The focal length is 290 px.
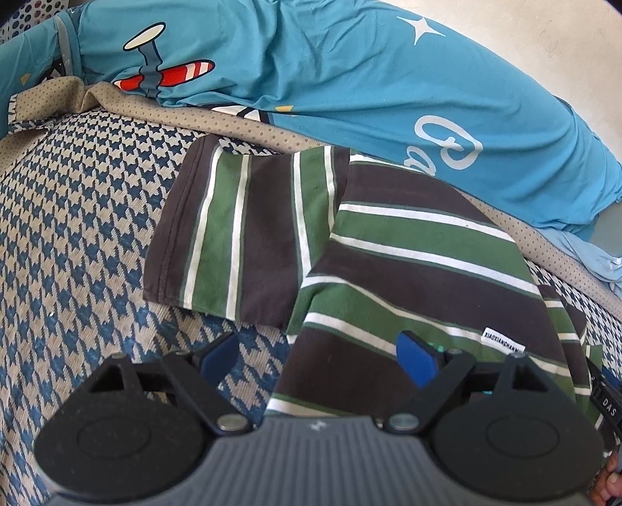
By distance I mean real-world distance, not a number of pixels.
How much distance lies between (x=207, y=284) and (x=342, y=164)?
165 millimetres

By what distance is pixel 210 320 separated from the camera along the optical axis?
0.181 metres

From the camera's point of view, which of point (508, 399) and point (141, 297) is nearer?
point (508, 399)

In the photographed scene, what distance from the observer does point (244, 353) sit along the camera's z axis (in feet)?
0.579

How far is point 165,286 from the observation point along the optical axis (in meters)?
0.177

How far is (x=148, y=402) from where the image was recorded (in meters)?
0.062

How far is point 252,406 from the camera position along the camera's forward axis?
0.160m

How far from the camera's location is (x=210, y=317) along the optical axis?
0.183 m

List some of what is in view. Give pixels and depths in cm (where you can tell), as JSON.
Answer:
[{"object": "small white label", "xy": [502, 339]}, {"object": "striped shirt", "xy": [408, 272]}, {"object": "red-and-white aeroplane", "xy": [163, 76], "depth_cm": 26.5}, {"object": "teal cloth", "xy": [350, 78], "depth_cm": 25.0}, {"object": "bed", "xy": [70, 217]}, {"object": "tan dotted edging", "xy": [233, 124], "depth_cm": 26.9}]

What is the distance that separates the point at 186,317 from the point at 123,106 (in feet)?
0.991

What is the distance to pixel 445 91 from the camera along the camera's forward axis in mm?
232

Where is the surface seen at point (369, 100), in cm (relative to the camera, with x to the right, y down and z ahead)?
(5.2, -16.9, 25.5)

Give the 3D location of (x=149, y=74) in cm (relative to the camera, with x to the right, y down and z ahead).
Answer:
(-21.5, -24.7, 26.1)

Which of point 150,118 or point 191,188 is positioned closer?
point 191,188

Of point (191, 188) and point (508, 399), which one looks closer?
point (508, 399)

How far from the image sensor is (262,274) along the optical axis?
0.199 m

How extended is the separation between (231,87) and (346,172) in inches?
6.57

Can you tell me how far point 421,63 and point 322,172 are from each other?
15.6 cm
